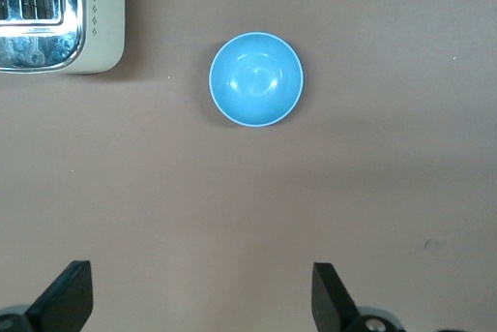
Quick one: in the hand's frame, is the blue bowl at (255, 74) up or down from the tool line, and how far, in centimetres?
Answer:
Go 13.2 cm up.
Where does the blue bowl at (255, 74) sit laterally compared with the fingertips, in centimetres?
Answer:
Looks like 5.6 cm right.
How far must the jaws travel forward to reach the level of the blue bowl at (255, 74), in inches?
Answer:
The blue bowl at (255, 74): 16.7 in.
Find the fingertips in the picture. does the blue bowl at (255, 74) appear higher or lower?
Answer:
The blue bowl at (255, 74) is higher in the picture.
